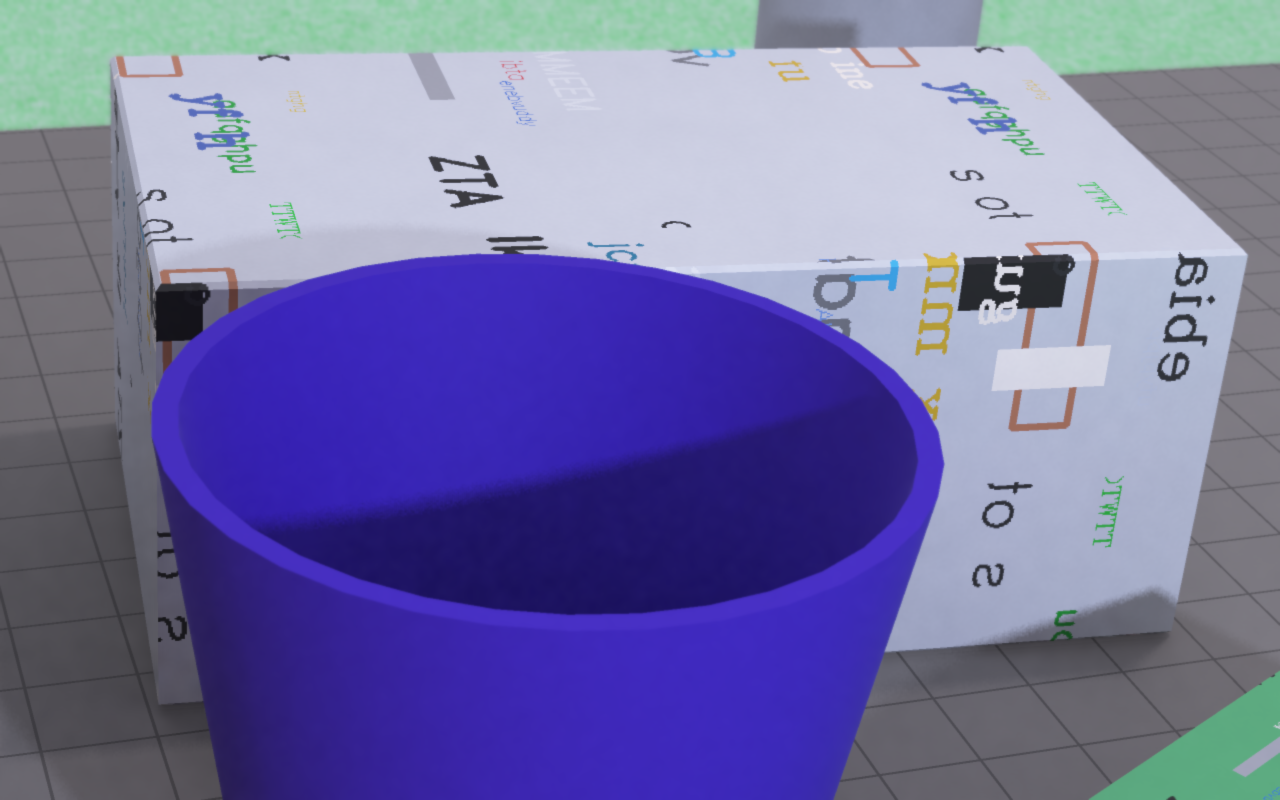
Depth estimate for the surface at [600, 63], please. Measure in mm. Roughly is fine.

451 mm.

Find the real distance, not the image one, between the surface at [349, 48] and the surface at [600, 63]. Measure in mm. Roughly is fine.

2683 mm.

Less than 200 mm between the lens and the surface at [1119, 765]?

No.

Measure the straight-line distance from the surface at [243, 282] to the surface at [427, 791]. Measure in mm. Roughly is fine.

108 mm.

